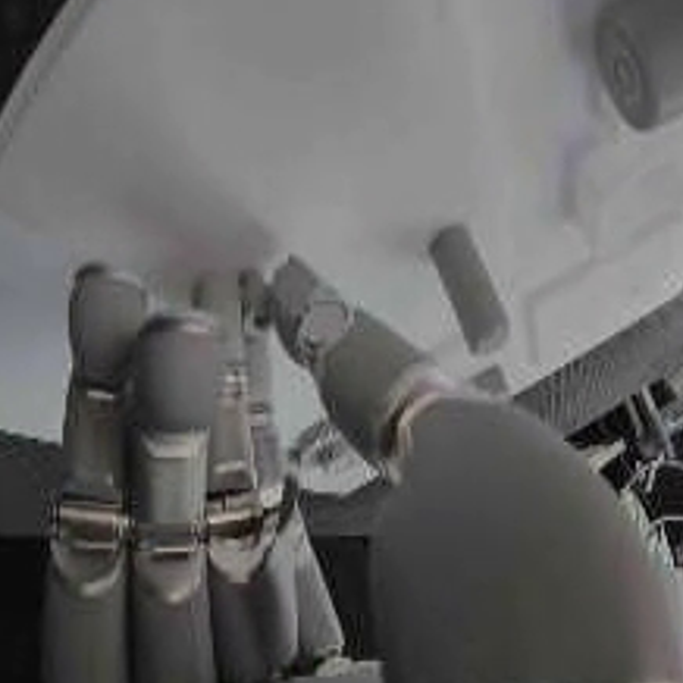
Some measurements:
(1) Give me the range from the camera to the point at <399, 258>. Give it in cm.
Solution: 15.9 cm.
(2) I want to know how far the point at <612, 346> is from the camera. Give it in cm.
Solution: 37.7 cm.
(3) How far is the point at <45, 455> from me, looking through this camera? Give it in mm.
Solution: 197 mm.
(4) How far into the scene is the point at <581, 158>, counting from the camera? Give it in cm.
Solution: 15.4 cm.
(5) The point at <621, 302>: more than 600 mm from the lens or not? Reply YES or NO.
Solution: NO.
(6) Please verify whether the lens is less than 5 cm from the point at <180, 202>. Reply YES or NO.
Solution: NO.
